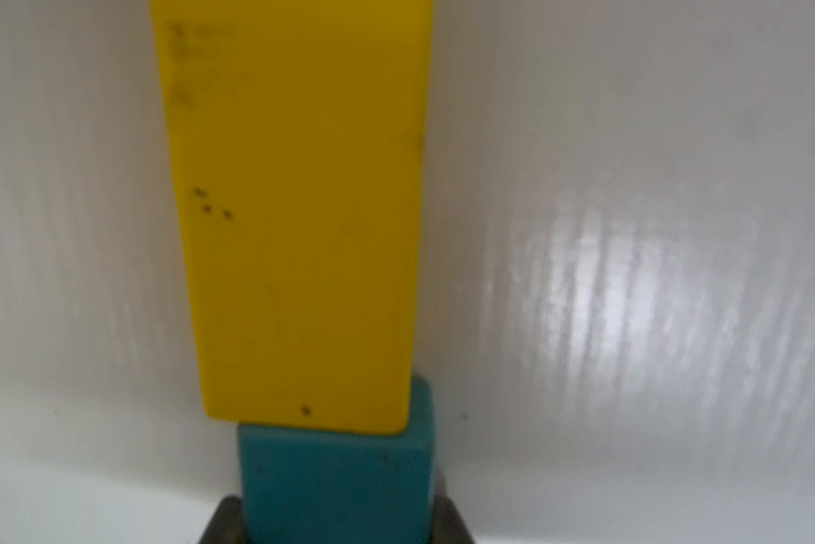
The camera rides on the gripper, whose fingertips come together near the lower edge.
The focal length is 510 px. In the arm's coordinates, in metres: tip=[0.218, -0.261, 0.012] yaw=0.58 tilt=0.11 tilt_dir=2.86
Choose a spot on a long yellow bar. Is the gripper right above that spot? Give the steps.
Long yellow bar: pixel (285, 183)
Where the gripper would land: (337, 523)
Offset right in the picture ~ -0.005 m
Offset up in the picture ~ 0.064 m
Picture right, in the arm's axes = (cos(yaw), sin(yaw)) = (cos(0.58), sin(0.58)) = (0.836, 0.548)
Picture up, in the arm's axes = (-sin(yaw), cos(yaw)) = (-0.548, 0.836)
Move = offset right * picture right + offset up * picture up = -0.005 * (0.836, 0.548) + 0.064 * (-0.548, 0.836) = (-0.039, 0.051) m
New position = tip + move = (0.218, -0.261) + (-0.039, 0.051) = (0.179, -0.210) m
Distance to move = sqrt((-0.039)**2 + 0.051**2) = 0.064 m
Lined up (within 0.02 m)? 0.064 >= 0.02, so no
